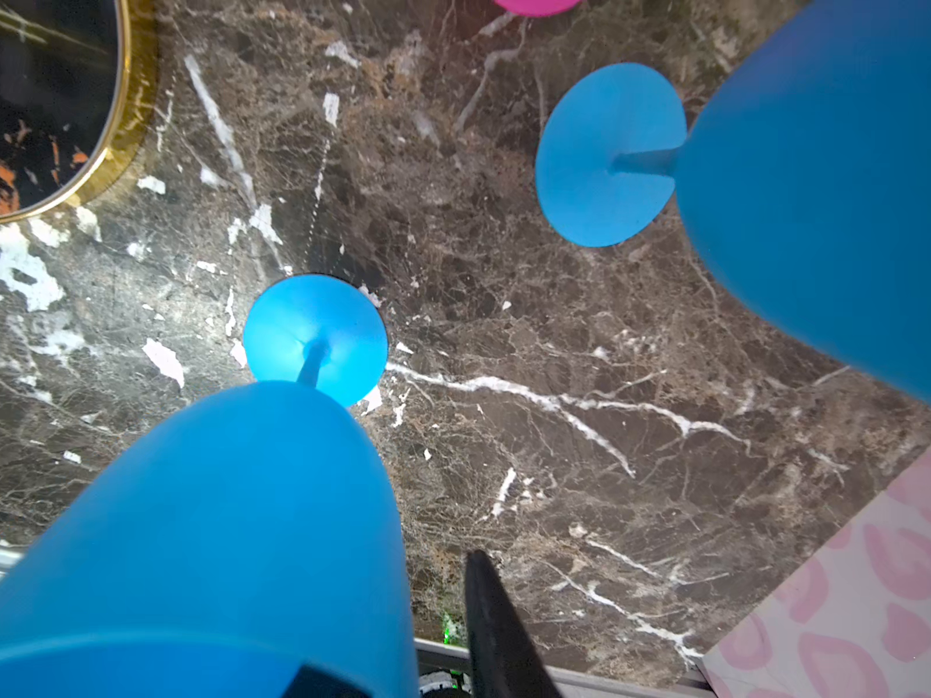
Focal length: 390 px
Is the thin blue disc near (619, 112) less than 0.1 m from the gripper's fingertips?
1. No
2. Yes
1
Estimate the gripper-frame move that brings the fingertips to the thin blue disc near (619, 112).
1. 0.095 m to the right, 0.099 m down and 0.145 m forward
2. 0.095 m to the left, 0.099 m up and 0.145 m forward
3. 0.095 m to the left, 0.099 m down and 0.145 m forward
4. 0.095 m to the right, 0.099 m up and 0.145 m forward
4
